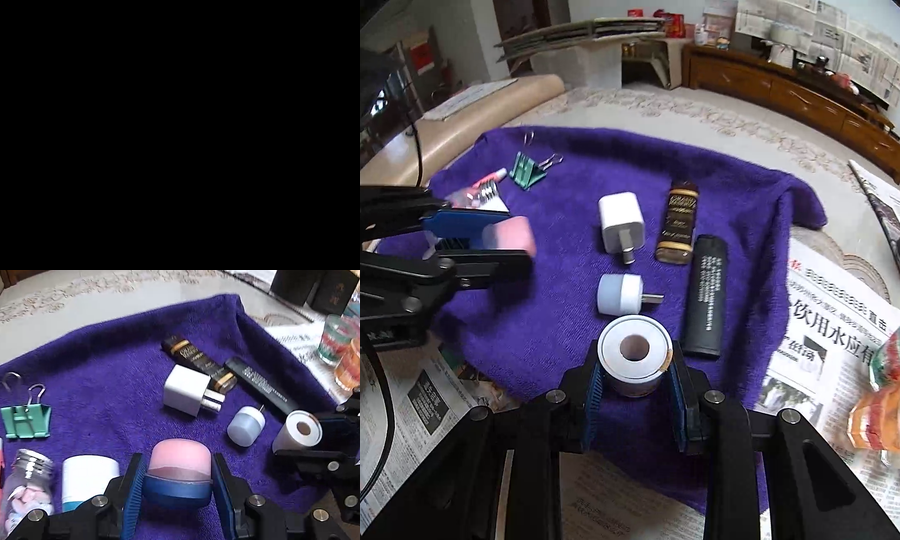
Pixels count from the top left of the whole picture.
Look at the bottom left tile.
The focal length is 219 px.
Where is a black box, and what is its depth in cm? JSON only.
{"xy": [262, 386], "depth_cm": 18.1}
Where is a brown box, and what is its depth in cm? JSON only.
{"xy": [199, 361], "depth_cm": 19.2}
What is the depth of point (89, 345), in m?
0.182
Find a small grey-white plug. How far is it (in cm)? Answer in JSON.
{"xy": [247, 425], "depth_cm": 14.6}
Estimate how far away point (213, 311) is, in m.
0.219
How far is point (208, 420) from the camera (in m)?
0.169
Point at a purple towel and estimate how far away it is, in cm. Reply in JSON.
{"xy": [110, 377], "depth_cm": 18.5}
